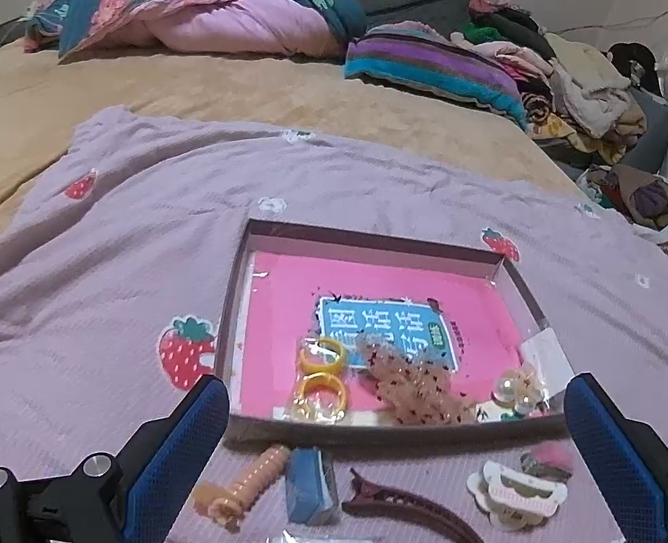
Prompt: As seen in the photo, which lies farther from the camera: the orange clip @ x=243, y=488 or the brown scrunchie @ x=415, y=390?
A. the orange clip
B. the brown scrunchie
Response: B

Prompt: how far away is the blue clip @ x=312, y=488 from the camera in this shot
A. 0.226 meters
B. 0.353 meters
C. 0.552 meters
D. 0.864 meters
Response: A

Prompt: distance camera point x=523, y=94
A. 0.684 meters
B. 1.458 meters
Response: B

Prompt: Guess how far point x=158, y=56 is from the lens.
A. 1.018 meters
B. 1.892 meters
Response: A

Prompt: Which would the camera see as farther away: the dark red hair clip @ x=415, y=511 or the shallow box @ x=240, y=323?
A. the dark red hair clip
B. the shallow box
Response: B

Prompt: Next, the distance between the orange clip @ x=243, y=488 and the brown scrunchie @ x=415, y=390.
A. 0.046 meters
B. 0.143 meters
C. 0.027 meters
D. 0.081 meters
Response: B

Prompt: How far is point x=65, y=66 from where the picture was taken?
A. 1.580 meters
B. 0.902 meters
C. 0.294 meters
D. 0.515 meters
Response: B

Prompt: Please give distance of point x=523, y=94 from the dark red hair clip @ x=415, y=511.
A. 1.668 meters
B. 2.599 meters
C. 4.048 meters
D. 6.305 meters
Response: A

